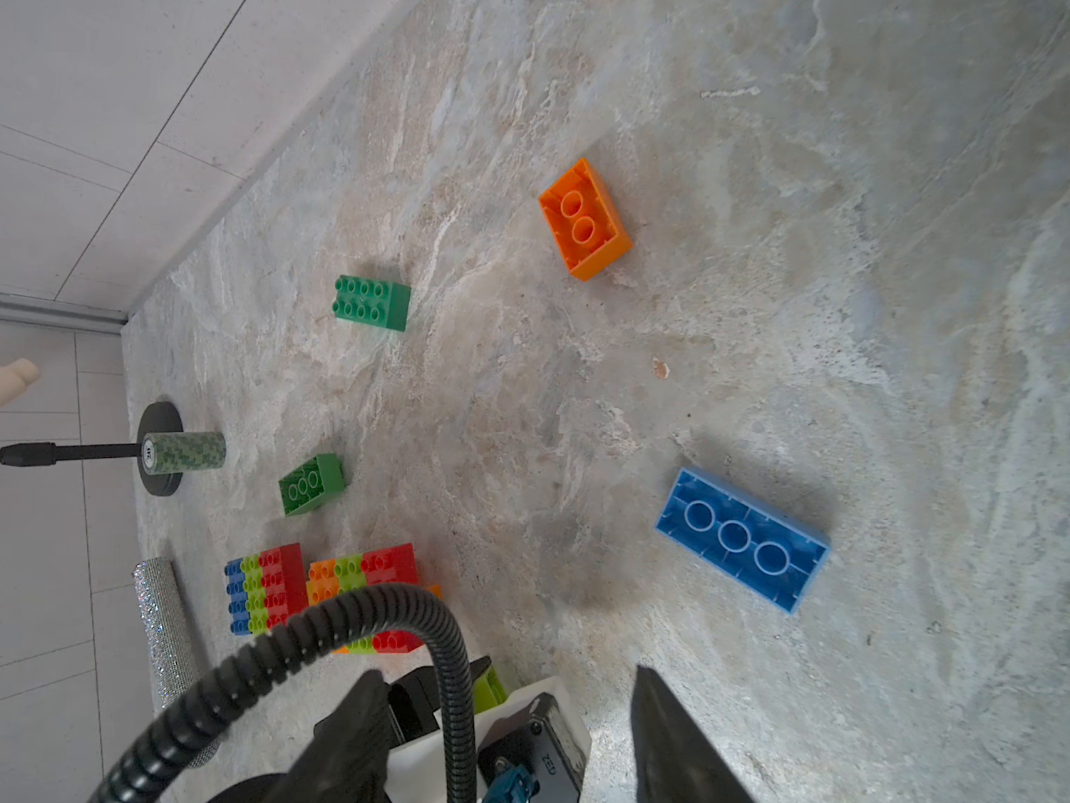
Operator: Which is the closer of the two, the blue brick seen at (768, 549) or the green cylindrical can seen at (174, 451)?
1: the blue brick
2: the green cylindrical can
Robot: 1
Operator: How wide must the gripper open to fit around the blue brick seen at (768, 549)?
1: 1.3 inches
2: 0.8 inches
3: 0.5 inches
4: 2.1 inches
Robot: 1
